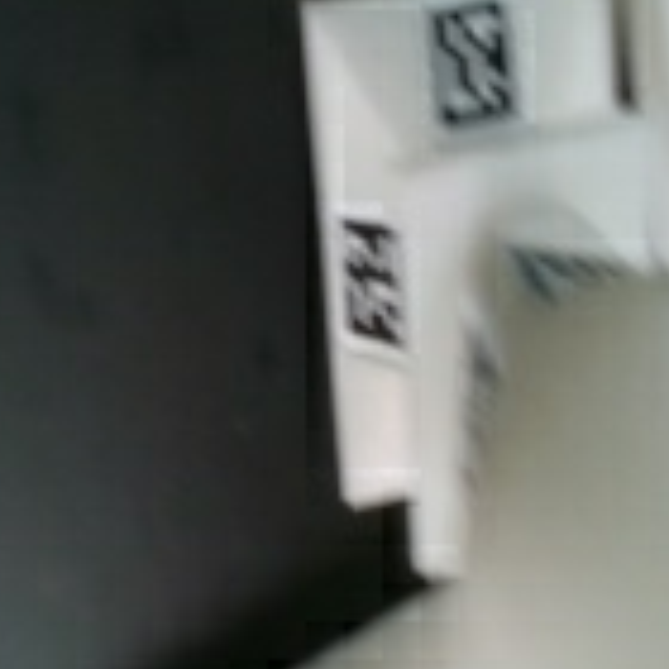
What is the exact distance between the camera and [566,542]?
0.337 ft

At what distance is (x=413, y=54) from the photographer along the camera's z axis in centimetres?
21.0

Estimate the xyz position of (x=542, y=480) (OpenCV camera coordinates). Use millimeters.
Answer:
(29, 12, 106)

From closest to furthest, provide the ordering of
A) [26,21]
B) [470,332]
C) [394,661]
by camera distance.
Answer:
1. [470,332]
2. [26,21]
3. [394,661]

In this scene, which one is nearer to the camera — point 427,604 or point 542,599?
point 542,599

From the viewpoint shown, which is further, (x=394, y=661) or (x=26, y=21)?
(x=394, y=661)

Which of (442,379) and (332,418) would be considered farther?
(332,418)

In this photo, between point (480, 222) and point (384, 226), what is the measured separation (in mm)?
51

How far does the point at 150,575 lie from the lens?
24.9 centimetres

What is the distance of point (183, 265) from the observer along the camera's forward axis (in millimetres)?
230

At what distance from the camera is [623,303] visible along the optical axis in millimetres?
110

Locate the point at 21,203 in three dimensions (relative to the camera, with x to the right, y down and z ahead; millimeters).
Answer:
(-93, -22, 223)

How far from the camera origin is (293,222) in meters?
0.230

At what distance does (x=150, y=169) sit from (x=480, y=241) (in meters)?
0.104

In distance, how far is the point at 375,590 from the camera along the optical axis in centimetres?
25.5

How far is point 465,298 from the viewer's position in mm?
170

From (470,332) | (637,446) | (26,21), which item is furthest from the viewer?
(26,21)

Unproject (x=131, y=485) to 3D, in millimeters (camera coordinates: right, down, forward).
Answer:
(-66, 27, 242)

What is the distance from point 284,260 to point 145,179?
0.143 feet

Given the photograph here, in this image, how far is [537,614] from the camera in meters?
0.104

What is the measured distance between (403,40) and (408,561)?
99 mm

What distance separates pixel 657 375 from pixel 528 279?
44 mm

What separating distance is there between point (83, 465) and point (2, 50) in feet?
0.246
